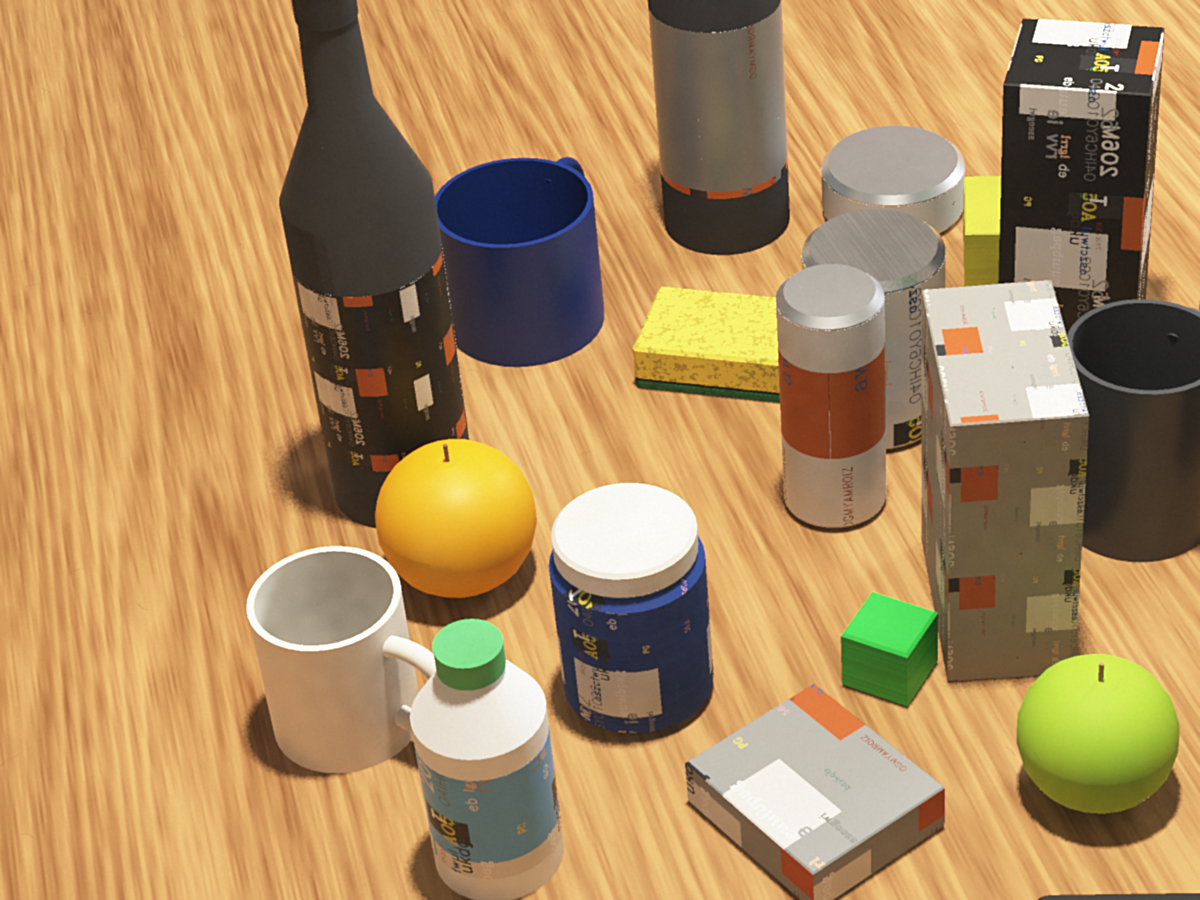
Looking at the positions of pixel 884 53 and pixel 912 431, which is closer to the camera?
pixel 912 431

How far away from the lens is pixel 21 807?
3.888ft

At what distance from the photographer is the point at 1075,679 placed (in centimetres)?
110.5

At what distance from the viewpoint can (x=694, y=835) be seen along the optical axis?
3.734 ft

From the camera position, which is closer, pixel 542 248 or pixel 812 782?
pixel 812 782

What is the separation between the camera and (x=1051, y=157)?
1293mm

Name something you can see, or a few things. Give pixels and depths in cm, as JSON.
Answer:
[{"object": "can", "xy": [895, 175], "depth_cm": 148.3}, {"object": "mug", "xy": [344, 681], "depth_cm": 115.0}]

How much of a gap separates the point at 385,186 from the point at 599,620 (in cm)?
23.6

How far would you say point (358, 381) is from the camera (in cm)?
126.1

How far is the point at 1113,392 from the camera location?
47.12 inches

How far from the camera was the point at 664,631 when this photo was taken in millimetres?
1147

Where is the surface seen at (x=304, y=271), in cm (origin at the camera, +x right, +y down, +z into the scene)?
(-14.5, -8.7, 123.2)

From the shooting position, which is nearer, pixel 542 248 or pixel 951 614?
pixel 951 614

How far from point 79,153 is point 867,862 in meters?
0.80

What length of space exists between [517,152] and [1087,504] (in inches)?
19.99

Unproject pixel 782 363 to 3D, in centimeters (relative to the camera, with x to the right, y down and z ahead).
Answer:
(9.0, -4.3, 124.4)

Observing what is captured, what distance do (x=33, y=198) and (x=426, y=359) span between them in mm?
452

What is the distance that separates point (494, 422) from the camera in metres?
1.39
